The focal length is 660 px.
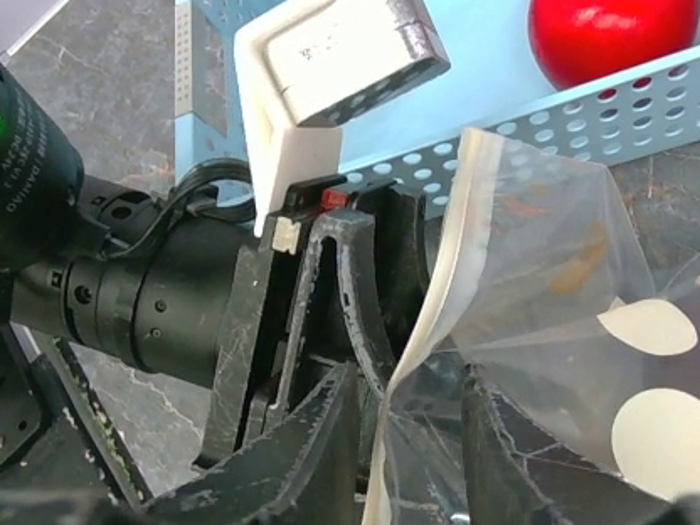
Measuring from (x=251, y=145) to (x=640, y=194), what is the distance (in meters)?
0.225

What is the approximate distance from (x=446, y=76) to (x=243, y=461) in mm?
342

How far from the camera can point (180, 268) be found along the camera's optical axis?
0.662ft

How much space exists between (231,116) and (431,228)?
132 mm

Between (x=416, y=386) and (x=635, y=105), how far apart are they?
7.52 inches

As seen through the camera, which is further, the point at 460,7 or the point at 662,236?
the point at 460,7

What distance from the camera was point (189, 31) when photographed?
14.88 inches

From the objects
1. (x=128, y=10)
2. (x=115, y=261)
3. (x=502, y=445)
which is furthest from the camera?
(x=128, y=10)

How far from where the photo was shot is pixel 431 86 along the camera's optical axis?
0.397 meters

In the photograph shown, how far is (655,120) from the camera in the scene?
11.47 inches

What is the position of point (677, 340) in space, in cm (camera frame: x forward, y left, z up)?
(18.8, -9.8, -2.3)

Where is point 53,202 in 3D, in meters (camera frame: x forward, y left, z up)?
(0.186, 0.079, 0.016)

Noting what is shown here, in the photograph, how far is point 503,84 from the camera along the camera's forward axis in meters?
0.377

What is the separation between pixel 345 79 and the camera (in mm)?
170

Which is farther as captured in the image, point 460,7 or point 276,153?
point 460,7

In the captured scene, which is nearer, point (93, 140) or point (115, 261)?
point (115, 261)

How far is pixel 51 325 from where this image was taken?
0.709 feet

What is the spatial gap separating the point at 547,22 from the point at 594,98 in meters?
0.056

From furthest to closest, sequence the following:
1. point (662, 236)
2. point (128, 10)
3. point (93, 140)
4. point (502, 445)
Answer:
1. point (128, 10)
2. point (93, 140)
3. point (662, 236)
4. point (502, 445)

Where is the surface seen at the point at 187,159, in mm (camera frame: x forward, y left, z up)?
(340, 80, 51)

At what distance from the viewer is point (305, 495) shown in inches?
3.06

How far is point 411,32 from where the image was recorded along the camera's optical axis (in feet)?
0.545
